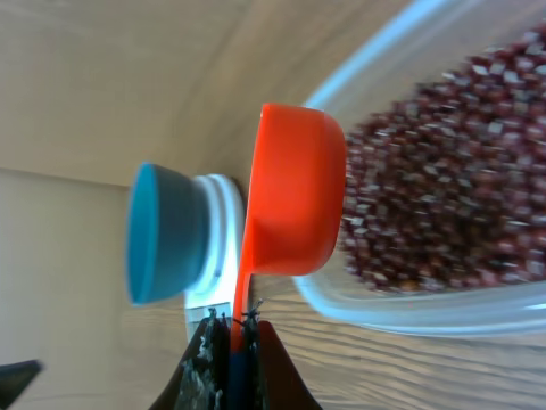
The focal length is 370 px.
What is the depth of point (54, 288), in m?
1.061
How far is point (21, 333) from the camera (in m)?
1.009
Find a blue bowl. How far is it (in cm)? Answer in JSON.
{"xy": [168, 206], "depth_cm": 37.2}
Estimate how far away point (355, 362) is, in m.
0.248
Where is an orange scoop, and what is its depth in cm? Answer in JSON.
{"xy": [298, 166], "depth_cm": 10.3}
